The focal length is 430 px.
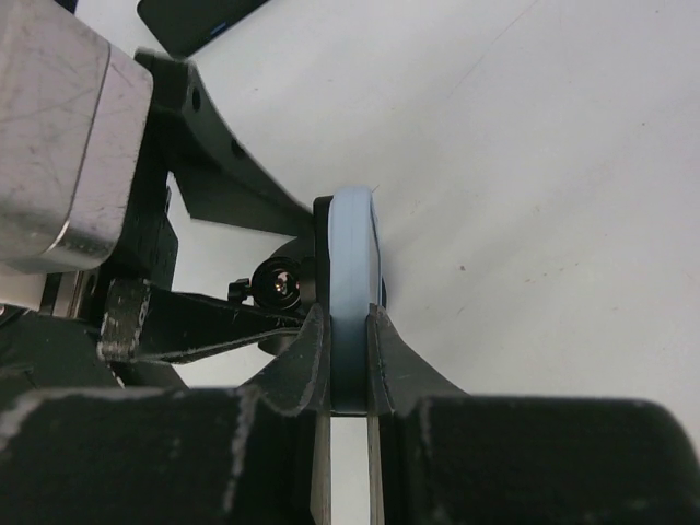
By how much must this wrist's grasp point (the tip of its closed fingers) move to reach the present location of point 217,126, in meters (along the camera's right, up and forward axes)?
(-0.050, 0.069, 0.010)

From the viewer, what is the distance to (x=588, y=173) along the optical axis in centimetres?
38.5

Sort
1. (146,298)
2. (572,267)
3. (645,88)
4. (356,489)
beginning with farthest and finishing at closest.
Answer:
(645,88) → (572,267) → (356,489) → (146,298)

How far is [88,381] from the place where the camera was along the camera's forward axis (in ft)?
1.19

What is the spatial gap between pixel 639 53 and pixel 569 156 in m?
0.13

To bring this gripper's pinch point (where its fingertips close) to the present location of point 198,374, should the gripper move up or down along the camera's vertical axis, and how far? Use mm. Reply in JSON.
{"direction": "down", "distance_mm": 76}

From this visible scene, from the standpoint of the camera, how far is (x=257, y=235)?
1.260ft

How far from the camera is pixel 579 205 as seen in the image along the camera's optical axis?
14.96 inches

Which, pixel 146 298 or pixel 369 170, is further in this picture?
pixel 369 170

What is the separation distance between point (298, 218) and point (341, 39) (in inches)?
11.45

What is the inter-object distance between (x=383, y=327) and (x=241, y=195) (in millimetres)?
102

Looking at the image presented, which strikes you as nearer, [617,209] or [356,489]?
[356,489]

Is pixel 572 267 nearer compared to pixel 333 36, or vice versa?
pixel 572 267

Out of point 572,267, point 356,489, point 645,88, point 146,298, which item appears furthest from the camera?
point 645,88

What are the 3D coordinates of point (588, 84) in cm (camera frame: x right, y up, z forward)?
(22.1, 17.1, 40.0)

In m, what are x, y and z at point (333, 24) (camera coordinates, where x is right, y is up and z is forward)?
(-0.022, 0.239, 0.421)

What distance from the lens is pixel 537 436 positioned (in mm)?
32

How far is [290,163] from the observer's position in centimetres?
39.6

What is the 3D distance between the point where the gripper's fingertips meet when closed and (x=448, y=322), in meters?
0.23

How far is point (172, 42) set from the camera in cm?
41.8

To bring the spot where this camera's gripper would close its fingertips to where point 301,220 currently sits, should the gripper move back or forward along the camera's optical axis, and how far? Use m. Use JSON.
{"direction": "forward", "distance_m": 0.058}

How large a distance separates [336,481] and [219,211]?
251 millimetres

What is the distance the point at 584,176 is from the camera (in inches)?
15.13

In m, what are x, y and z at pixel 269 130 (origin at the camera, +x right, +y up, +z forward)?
(-0.080, 0.127, 0.403)

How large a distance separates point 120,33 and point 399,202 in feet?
1.09

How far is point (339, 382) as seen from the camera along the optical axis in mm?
120

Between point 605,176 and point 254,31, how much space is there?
0.36 m
